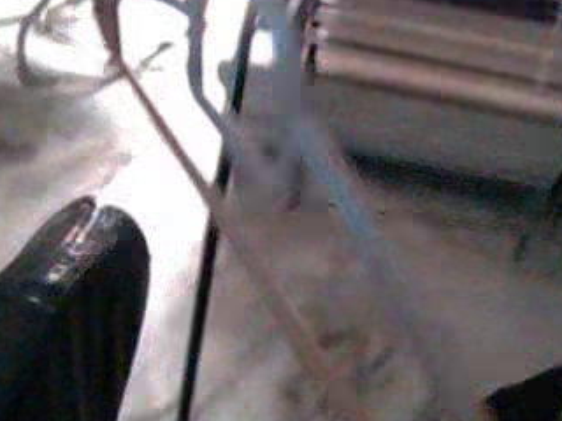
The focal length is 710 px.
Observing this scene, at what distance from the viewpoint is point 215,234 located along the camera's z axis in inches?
30.49

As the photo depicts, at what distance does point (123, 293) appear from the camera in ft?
0.297

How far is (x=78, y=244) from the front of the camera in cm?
8.4

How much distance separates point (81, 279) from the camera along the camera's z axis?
0.078 m

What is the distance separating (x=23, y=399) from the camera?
6.5 centimetres

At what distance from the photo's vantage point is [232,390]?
95.8 centimetres

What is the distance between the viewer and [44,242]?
3.32 inches

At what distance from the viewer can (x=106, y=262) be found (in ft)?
0.278

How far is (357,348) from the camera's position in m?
1.035
